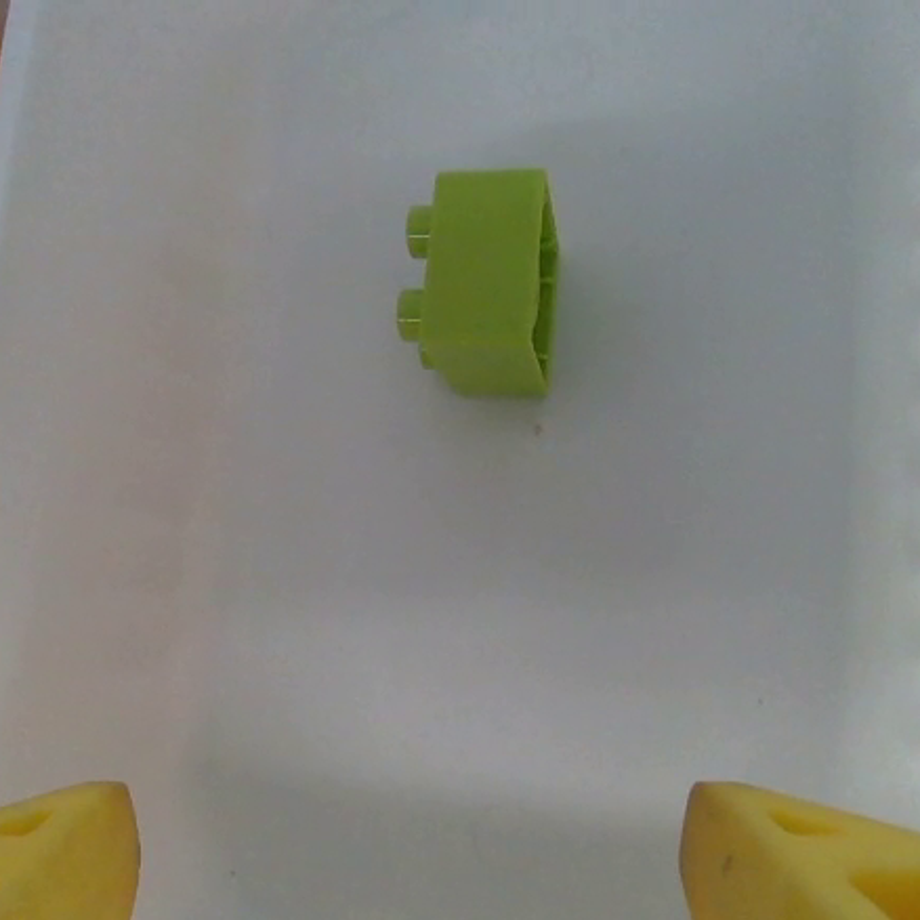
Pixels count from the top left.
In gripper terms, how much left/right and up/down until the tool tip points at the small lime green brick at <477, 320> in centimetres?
Right by 1.2 centimeters / up by 4.1 centimeters
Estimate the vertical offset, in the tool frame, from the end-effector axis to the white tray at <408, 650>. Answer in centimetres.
Down by 2.3 centimeters
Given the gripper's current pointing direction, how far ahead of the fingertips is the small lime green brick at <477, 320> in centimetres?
7.0 centimeters
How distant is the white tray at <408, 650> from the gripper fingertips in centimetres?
7.1 centimeters
